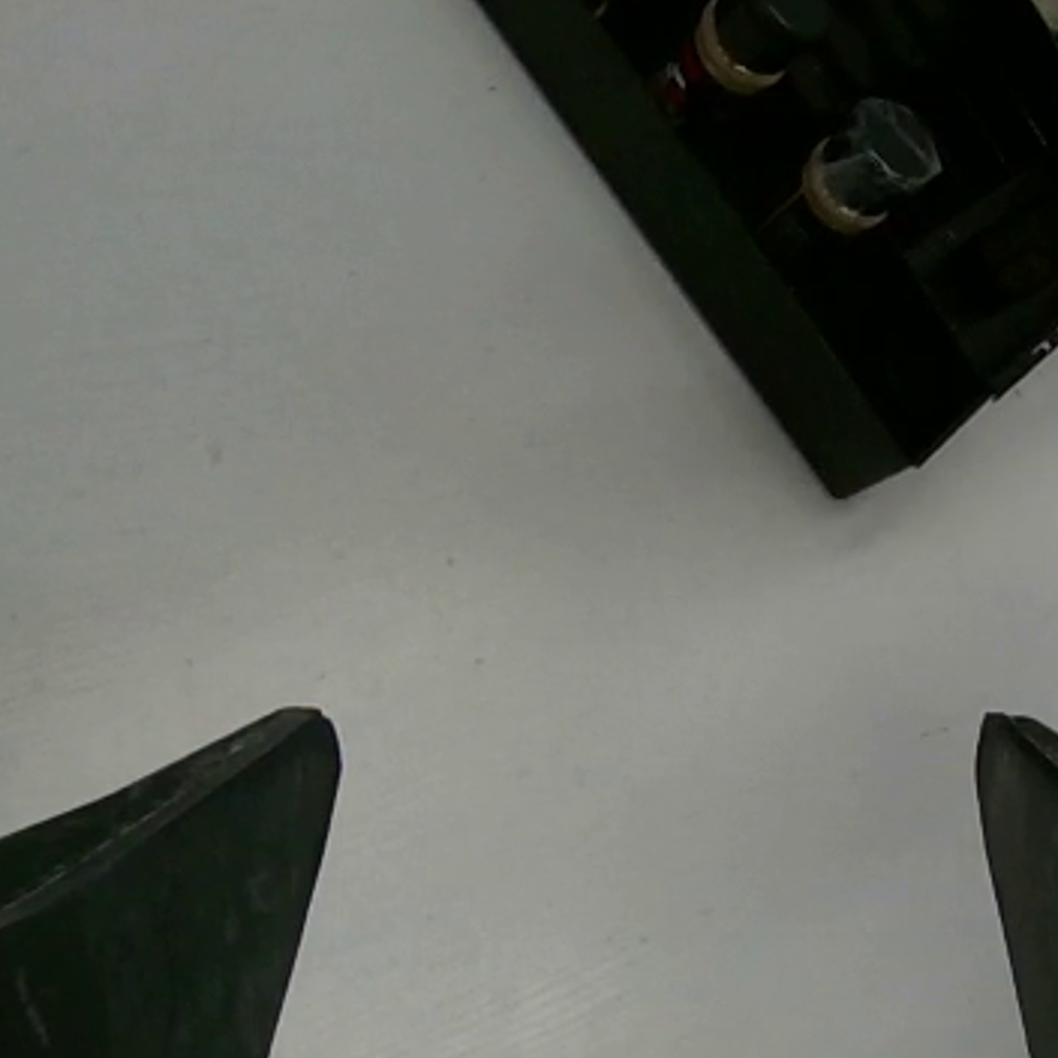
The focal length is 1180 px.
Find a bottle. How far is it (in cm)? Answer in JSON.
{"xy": [746, 37], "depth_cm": 45.6}
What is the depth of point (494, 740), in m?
0.431
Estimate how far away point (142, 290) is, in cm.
40.2
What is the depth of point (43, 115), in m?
0.398
